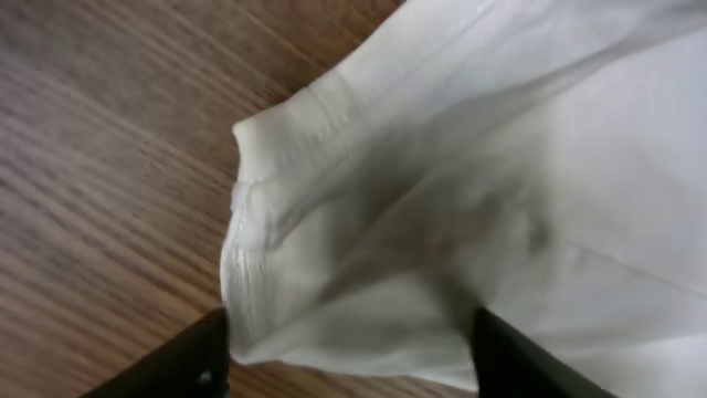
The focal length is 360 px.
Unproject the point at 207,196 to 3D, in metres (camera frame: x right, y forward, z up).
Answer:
(-0.039, 0.096, 0.001)

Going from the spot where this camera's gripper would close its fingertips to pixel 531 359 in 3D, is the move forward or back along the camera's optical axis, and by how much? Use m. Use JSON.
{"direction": "back", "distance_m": 0.030}

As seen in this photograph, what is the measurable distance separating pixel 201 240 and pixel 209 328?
0.028m

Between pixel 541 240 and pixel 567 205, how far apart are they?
1.2 cm

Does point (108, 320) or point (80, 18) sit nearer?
point (80, 18)

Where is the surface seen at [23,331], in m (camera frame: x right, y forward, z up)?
(-0.100, 0.107, -0.040)

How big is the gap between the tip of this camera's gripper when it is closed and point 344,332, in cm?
1.2

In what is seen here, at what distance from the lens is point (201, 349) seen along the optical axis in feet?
0.254

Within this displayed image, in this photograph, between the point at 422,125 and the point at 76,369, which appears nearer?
the point at 422,125

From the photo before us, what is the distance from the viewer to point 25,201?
0.092 m

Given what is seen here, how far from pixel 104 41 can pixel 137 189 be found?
3.5cm

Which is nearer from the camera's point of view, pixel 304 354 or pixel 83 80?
pixel 83 80

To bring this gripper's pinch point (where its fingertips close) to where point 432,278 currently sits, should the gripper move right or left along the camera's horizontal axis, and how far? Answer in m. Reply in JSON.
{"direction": "right", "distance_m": 0.024}

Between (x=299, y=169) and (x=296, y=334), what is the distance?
5.0 cm

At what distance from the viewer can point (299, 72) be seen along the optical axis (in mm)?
85

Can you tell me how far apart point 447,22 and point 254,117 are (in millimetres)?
51

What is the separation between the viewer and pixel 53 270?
0.100 metres

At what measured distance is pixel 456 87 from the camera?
8.6 centimetres

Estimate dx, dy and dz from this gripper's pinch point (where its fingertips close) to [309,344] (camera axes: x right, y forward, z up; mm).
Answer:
(-12, 12, -9)

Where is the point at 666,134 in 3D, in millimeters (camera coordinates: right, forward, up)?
(83, 94, 17)

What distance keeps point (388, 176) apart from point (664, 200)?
0.259ft

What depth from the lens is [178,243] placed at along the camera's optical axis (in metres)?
0.100

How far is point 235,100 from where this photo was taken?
0.086 metres

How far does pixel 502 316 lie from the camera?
0.108 meters

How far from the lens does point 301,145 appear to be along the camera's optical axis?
8.9 centimetres
